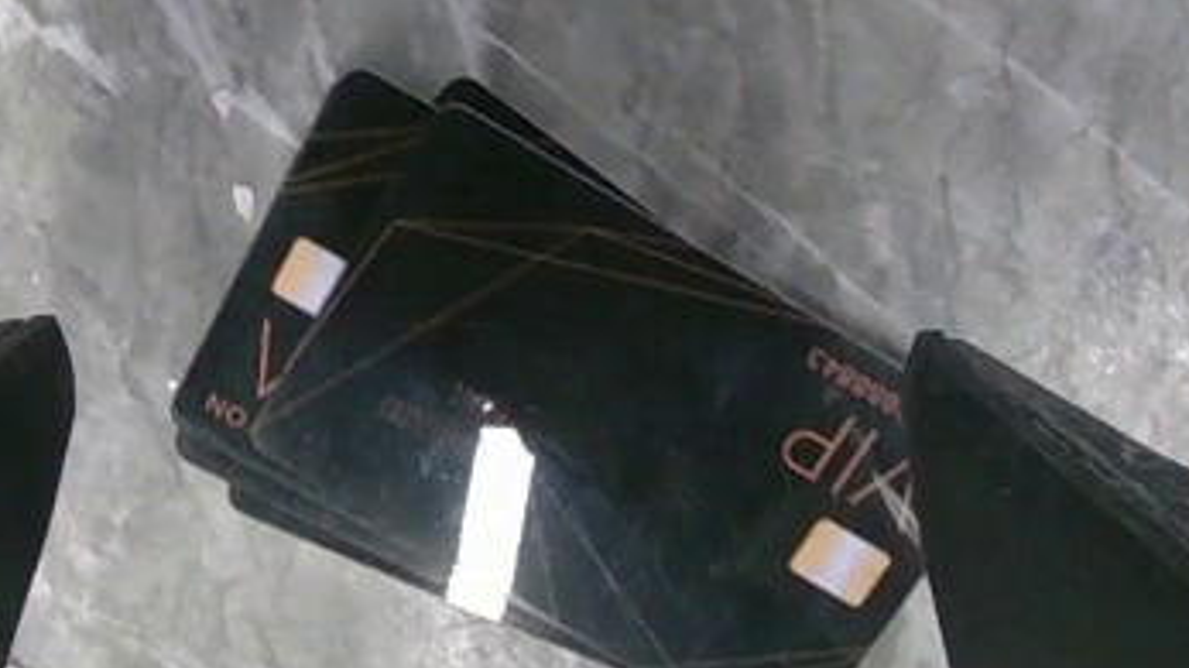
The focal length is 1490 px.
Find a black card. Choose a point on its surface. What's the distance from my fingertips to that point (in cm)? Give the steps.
Where the fingertips would meet: pixel (480, 364), depth ≈ 14.9 cm
Black card: pixel (549, 361), depth ≈ 19.1 cm
Forward = object depth - fingertip depth = 19.1 - 14.9 = 4.2 cm
Right of the fingertips ≈ 0.7 cm
Down from the fingertips ≈ 0.5 cm
Distance = √(forward² + right² + down²) = √(4.2² + 0.7² + 0.5²) = 4.3 cm
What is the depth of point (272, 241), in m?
0.191
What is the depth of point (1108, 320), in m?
0.192
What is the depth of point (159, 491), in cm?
20.6
